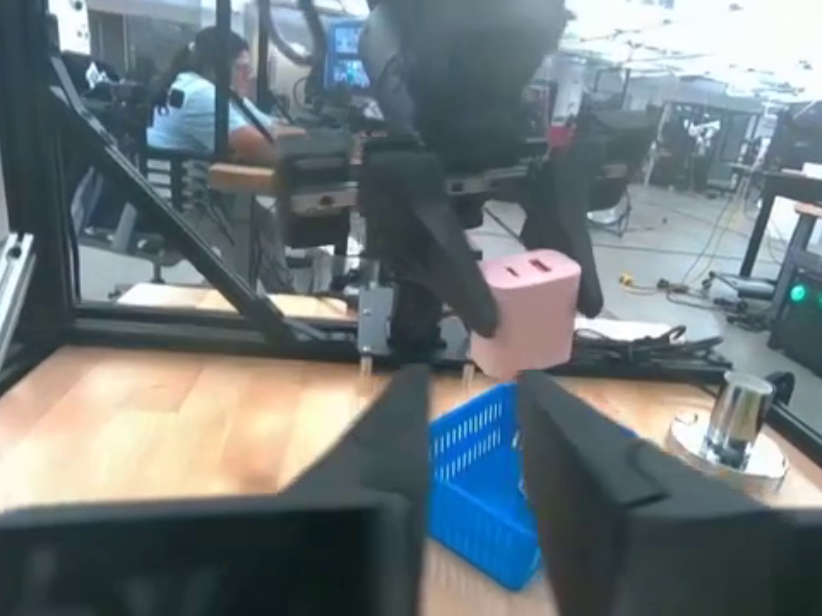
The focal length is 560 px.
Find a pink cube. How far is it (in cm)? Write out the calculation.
Location: (528, 308)
Edge pixels: (517, 374), (532, 250)
Span in the image = sqrt((532 - 517)**2 + (374 - 250)**2) = 125 px
Real span ~ 5.3 cm
Distance = focal length * real span / span in the image = 560 * 5.3 / 125 = 23.7 cm
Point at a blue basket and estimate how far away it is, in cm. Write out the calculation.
Location: (483, 462)
Edge pixels: (465, 402), (490, 577)
Span in the image = sqrt((490 - 465)**2 + (577 - 402)**2) = 177 px
Real span ~ 12.6 cm
Distance = focal length * real span / span in the image = 560 * 12.6 / 177 = 39.9 cm
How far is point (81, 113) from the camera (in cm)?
47.5
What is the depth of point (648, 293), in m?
4.007
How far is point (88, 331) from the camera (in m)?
0.540
